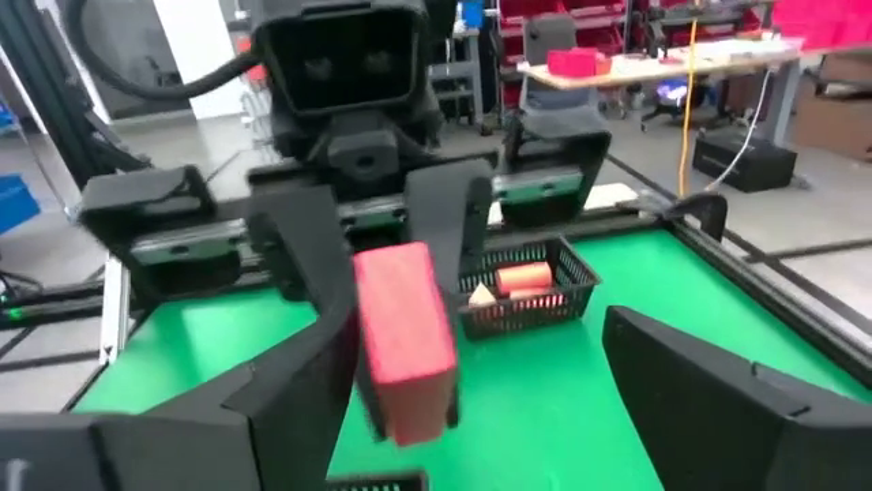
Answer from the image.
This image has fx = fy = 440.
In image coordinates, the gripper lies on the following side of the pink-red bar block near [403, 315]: right.
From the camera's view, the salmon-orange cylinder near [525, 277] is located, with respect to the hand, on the right.
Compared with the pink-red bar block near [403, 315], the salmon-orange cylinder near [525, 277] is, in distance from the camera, farther.
